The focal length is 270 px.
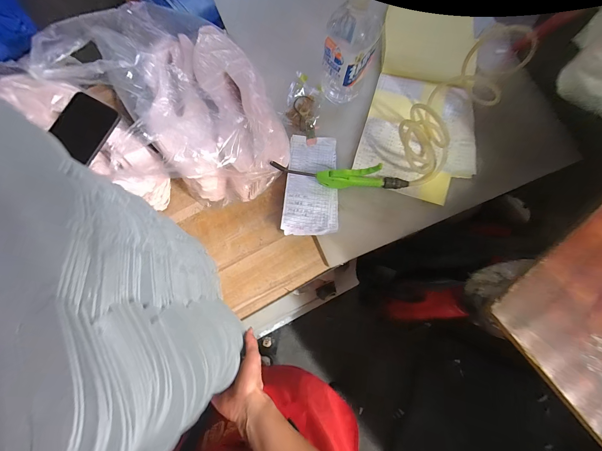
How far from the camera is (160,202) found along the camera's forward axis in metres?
0.52

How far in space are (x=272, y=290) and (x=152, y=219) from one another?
275mm

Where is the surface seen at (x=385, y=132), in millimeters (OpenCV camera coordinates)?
(172, -190, 555)

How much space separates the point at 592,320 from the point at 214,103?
597mm

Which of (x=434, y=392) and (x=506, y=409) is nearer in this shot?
(x=506, y=409)

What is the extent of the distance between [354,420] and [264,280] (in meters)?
0.46

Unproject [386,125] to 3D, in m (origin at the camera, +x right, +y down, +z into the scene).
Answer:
(0.175, -0.205, 0.556)

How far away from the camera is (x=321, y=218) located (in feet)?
1.73

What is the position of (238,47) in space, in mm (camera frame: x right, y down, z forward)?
(-112, -317, 487)

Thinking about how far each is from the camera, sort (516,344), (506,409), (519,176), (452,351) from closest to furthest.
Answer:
(516,344) → (519,176) → (506,409) → (452,351)

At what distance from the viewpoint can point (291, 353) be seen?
3.644ft

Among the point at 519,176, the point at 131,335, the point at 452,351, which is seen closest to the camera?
the point at 131,335

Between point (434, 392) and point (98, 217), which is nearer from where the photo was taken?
point (98, 217)

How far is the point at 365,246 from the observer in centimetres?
54.8

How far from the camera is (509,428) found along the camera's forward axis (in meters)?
1.09

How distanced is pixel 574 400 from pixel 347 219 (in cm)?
39.7

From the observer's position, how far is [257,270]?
0.53m

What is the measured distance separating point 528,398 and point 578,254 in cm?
108.1

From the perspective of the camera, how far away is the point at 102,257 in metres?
0.22

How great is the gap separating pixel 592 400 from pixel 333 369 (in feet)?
2.77

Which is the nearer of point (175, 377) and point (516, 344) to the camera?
point (175, 377)

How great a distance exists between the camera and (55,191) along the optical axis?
0.665 feet

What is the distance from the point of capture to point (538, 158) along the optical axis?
1.822 ft
